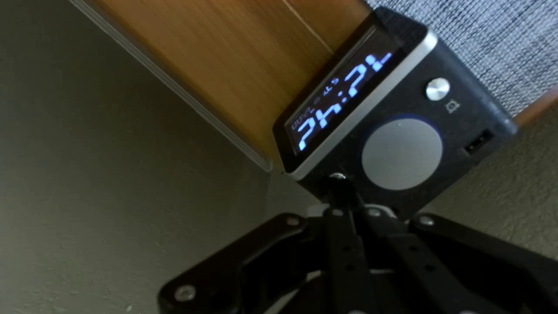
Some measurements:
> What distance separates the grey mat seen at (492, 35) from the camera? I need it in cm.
20 centimetres
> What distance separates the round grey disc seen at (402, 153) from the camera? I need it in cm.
16 centimetres
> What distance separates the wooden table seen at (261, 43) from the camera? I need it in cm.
20 centimetres
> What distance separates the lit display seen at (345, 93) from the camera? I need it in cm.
17 centimetres
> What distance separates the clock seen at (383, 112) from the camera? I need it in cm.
15 centimetres
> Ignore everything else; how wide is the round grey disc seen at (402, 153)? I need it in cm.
4 centimetres
